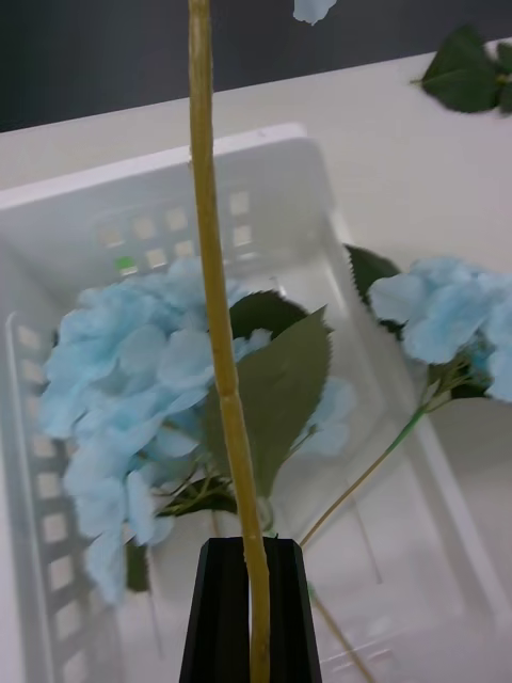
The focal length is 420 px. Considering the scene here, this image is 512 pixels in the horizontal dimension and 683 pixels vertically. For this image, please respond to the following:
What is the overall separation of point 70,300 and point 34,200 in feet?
0.35

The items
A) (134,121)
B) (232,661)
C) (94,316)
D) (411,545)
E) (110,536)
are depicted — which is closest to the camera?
(232,661)

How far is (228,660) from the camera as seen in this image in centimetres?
7.6

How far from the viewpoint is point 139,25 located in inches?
19.78

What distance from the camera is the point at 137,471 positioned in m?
0.22

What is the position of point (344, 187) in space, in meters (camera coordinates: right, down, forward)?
(0.090, -0.154, 0.416)

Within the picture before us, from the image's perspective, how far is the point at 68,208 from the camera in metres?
0.28

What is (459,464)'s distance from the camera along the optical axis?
329mm

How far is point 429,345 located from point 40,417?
0.797 feet

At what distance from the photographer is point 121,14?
506 millimetres

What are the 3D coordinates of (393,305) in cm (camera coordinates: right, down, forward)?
(8.8, -2.3, 26.5)

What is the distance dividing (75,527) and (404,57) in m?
0.57

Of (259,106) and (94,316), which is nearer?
(94,316)

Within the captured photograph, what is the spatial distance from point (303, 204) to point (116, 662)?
35.7 centimetres

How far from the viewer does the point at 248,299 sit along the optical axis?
268mm

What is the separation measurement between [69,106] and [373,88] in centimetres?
33.9

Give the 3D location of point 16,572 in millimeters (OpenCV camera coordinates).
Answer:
(-121, 118, 211)

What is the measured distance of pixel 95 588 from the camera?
0.911 ft

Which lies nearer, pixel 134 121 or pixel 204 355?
pixel 204 355

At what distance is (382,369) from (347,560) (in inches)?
5.77

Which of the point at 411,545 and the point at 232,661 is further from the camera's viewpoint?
the point at 411,545

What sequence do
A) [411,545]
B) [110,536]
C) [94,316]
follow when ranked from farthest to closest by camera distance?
[411,545] → [94,316] → [110,536]

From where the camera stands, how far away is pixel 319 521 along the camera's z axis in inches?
12.22
